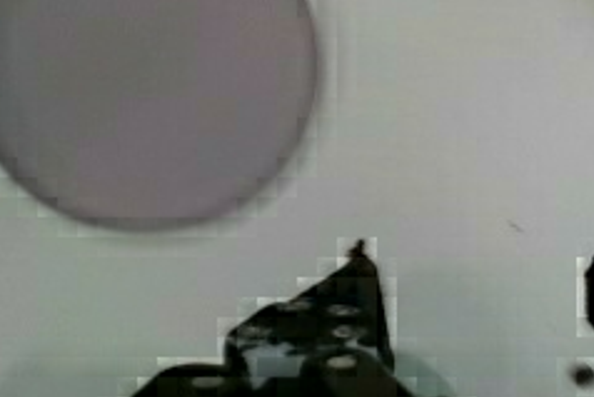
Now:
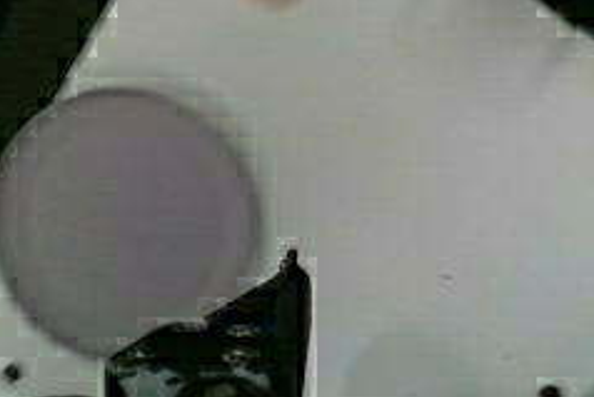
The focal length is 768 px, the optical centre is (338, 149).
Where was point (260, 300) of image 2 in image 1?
on the gripper
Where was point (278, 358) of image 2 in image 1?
on the gripper
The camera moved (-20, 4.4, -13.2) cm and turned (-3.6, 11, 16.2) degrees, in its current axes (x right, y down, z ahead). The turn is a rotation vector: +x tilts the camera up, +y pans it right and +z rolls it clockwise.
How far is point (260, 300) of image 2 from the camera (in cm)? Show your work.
Same point in image 1: it moves with the camera, so can't triangulate
Estimated depth ≈ 13.6 cm
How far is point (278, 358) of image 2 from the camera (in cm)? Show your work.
Same point in image 1: it moves with the camera, so can't triangulate
Estimated depth ≈ 11.5 cm
